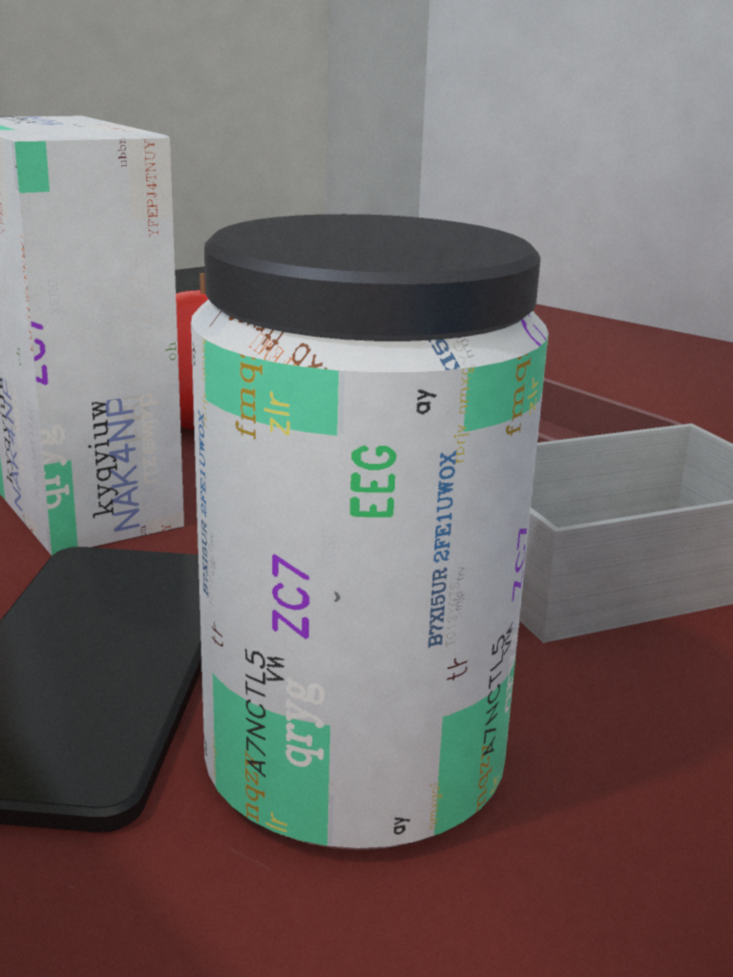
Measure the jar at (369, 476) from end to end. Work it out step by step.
Physical size: about 16.6 cm
Endpoints: (369, 215), (369, 848)
Size in pixels = 848 - 215 = 633 px
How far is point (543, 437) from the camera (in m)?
0.510
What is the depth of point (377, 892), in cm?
27.2
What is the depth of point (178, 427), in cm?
44.6
